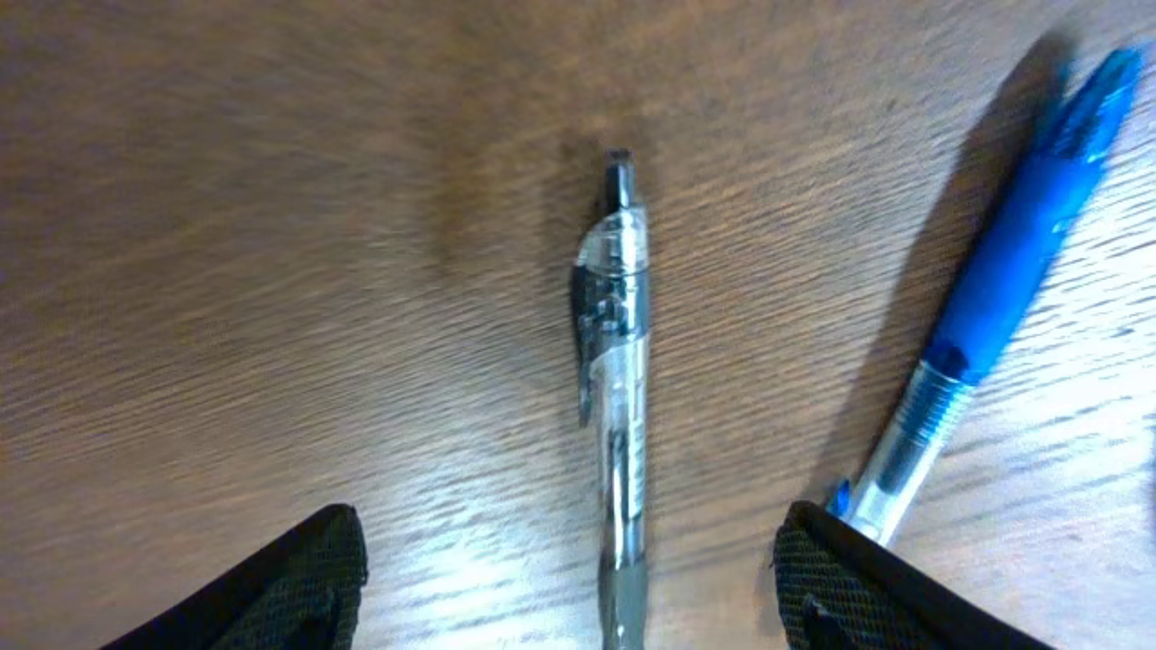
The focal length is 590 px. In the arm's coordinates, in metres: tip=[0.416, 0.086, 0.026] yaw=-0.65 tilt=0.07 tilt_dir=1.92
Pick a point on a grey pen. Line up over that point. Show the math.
Grey pen: pixel (611, 264)
Where the gripper would land: (583, 419)
Gap right in the image: about 0.005 m
Gap up in the image: about 0.038 m
Image right, in the arm's axes = (cos(yaw), sin(yaw)) = (cos(-0.65), sin(-0.65)) = (0.796, -0.605)
Image up, in the arm's axes = (-sin(yaw), cos(yaw)) = (0.605, 0.796)
Move = gap right * image right + gap up * image up = 0.005 * (0.796, -0.605) + 0.038 * (0.605, 0.796) = (0.027, 0.027) m
Goal = tip + move = (0.416, 0.086) + (0.027, 0.027) = (0.443, 0.113) m
Distance to move = sqrt(0.027^2 + 0.027^2) = 0.038 m
Lined up before the move (within 0.02 m)? 0.038 >= 0.02, so no
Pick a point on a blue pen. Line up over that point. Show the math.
Blue pen: pixel (1061, 168)
Where the gripper would land: (583, 419)
Gap right in the image: about 0.075 m
Gap up in the image: about 0.056 m
Image right, in the arm's axes = (cos(yaw), sin(yaw)) = (cos(-0.65), sin(-0.65)) = (0.796, -0.605)
Image up, in the arm's axes = (-sin(yaw), cos(yaw)) = (0.605, 0.796)
Move = gap right * image right + gap up * image up = 0.075 * (0.796, -0.605) + 0.056 * (0.605, 0.796) = (0.094, -0.001) m
Goal = tip + move = (0.416, 0.086) + (0.094, -0.001) = (0.510, 0.085) m
Distance to move = sqrt(0.094^2 + (-0.001)^2) = 0.094 m
Lined up before the move (within 0.02 m)? 0.094 >= 0.02, so no
